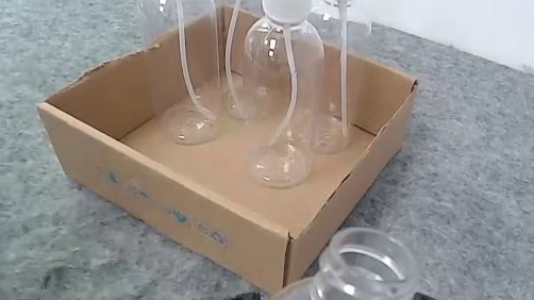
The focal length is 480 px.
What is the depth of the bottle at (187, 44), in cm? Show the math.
Real span ≈ 4.1 cm
Edge pixels: (145, 50), (217, 40)
Apparent span = √((217 − 145)² + (50 − 40)²) = 73 px
Depth = focal length × real span / apparent span = 480 × 4.1 / 73 = 27.0 cm
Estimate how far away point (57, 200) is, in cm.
27.4
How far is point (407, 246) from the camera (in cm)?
27.9
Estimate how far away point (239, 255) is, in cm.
23.5
